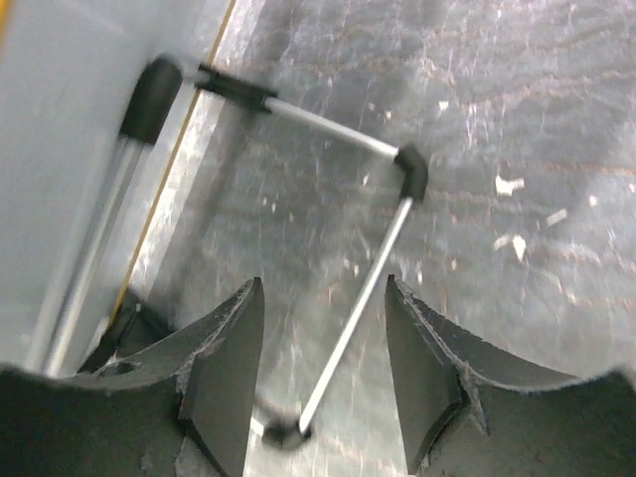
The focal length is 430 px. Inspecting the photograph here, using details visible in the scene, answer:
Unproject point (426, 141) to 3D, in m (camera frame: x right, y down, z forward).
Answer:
(0.049, -0.043, 0.191)

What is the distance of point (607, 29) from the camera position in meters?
0.157

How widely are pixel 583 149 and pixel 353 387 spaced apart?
0.451ft

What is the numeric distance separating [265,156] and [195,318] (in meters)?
0.104

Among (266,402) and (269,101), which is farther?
(269,101)

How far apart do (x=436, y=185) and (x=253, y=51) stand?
142mm

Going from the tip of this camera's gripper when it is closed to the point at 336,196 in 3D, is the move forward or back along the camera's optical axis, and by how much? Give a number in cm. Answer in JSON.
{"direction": "forward", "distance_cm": 6.4}

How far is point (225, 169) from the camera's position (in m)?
0.257

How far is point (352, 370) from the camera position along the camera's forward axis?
0.652 ft

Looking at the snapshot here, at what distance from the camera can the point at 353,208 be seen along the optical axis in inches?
8.15

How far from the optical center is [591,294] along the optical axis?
151mm

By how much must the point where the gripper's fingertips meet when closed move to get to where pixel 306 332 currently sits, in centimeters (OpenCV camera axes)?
(-0.8, 2.9, 6.5)

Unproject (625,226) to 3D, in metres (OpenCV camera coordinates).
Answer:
(0.109, -0.004, 0.148)

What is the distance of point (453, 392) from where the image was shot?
0.066m

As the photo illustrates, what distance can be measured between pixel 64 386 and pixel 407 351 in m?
0.078

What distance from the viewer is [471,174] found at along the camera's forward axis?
17.9cm

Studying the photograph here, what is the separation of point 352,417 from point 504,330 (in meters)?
0.080

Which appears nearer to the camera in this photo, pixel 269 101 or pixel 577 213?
pixel 577 213

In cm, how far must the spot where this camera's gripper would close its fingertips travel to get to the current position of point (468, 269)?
6.5

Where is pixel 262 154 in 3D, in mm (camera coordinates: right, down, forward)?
(-31, -47, 242)

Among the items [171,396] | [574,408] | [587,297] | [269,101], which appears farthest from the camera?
[269,101]

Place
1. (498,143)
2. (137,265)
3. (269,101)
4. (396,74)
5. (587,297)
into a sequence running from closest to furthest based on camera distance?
(587,297) < (498,143) < (396,74) < (269,101) < (137,265)

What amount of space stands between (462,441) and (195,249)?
22.3cm

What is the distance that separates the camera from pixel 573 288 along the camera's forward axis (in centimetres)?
15.4

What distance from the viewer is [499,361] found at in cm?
7.6

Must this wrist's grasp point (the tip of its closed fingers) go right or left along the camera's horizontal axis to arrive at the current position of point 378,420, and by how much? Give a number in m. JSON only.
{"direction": "right", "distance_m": 0.025}

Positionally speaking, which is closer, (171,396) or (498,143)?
(171,396)
